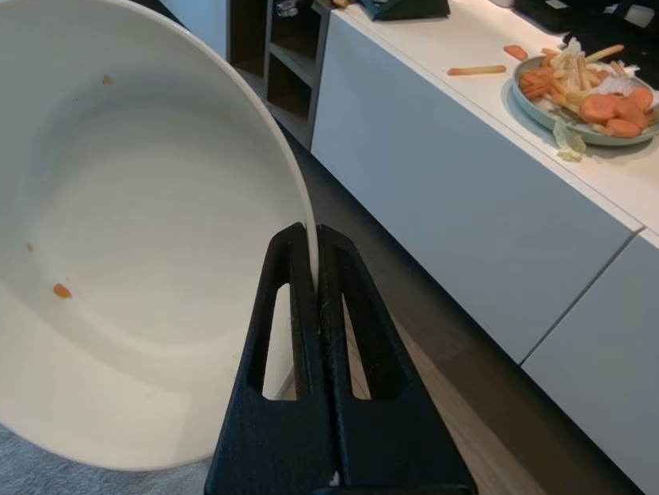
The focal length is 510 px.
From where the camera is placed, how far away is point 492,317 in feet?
2.72

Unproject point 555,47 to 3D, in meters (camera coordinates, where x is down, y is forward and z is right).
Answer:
(-0.317, 0.861, 0.354)

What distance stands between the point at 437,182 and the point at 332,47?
0.998 feet

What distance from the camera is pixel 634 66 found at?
2.602 feet

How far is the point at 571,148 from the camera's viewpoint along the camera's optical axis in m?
0.67

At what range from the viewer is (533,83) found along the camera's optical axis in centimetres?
73.5

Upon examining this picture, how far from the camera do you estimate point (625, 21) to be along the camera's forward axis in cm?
89.0

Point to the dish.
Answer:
(78, 224)

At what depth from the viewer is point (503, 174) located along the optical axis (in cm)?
70.8

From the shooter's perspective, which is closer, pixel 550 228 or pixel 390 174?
pixel 550 228

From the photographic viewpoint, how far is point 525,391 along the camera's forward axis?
0.92m

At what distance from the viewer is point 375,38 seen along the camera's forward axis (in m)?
0.81

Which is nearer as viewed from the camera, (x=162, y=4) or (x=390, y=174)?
(x=390, y=174)

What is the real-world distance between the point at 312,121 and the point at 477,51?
34.3 centimetres

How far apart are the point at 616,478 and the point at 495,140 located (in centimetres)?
57.7

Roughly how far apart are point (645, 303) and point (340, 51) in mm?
584

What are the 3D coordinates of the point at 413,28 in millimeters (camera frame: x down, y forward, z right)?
(-351, 848, 131)

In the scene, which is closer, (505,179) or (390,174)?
(505,179)
